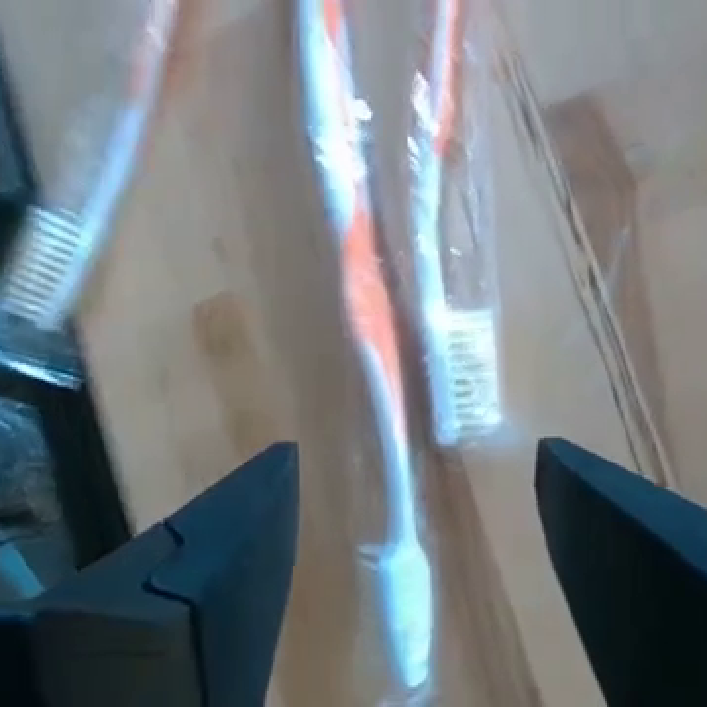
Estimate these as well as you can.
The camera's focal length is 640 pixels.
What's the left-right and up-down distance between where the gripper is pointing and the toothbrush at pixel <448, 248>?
right by 0.3 inches, up by 1.0 inches

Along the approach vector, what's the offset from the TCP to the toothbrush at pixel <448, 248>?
approximately 2.1 inches

